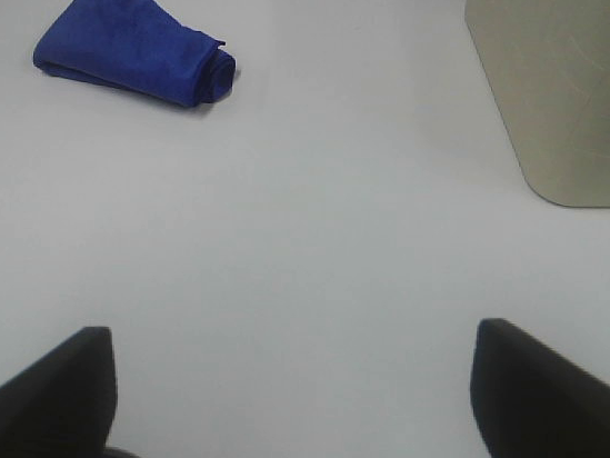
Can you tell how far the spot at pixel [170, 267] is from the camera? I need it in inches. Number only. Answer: 15.5
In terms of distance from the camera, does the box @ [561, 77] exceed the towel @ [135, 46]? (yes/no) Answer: no
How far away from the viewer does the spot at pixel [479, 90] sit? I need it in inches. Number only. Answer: 19.9
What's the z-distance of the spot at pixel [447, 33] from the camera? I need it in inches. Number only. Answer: 22.1
